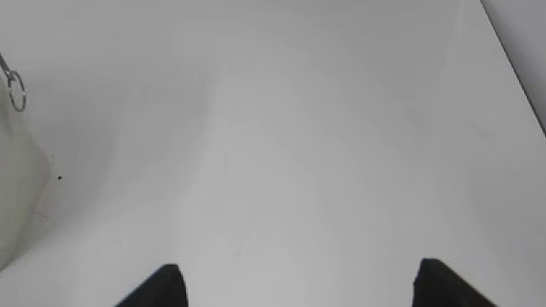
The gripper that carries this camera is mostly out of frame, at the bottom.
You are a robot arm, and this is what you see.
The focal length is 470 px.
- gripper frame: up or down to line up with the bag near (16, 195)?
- Down.
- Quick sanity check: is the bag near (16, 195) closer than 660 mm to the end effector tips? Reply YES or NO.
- YES.
